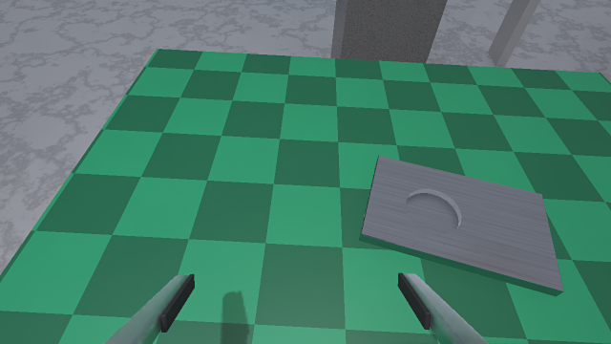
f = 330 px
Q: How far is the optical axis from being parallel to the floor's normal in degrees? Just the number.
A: 42
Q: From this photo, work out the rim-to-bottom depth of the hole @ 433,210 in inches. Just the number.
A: 0.2
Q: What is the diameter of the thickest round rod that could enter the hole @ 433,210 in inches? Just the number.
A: 1.5
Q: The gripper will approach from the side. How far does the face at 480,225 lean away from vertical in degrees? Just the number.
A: 90
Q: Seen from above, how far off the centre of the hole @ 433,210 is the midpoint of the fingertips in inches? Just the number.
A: 4.5
